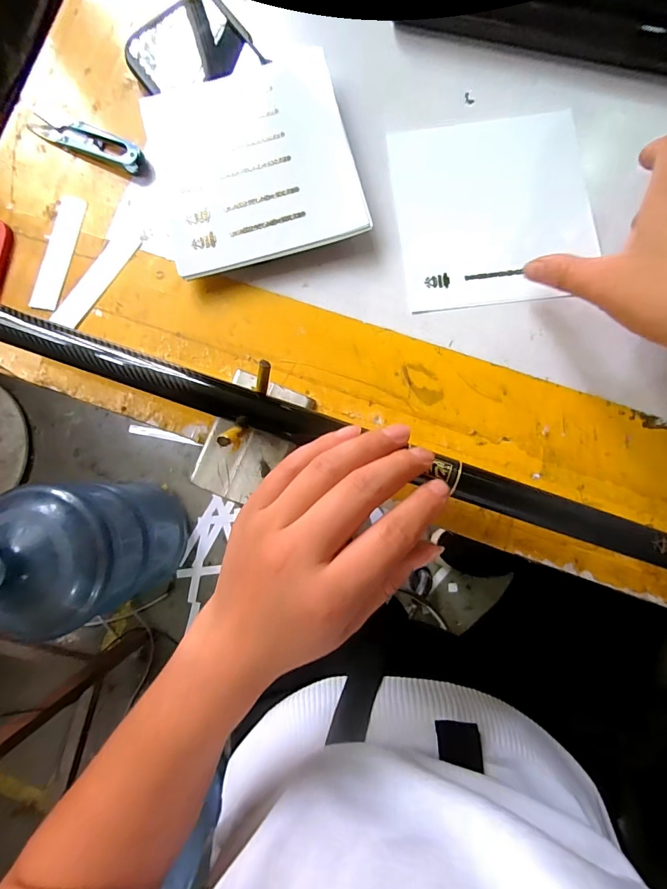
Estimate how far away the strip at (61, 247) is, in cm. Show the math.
Opposite edges: (75, 197), (41, 309)
True size ≈ 8.5 cm
Size in pixels = sqrt((75 - 41)^2 + (309 - 197)^2) = 117 px
Focal length ≈ 400 px
Depth = focal length * true size / size in pixels = 400 * 8.5 / 117 = 29.1 cm
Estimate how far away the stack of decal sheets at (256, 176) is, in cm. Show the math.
Opposite edges: (158, 193), (348, 139)
True size ≈ 13.7 cm
Size in pixels = sqrt((348 - 158)^2 + (193 - 139)^2) = 198 px
Depth = focal length * true size / size in pixels = 400 * 13.7 / 198 = 27.7 cm
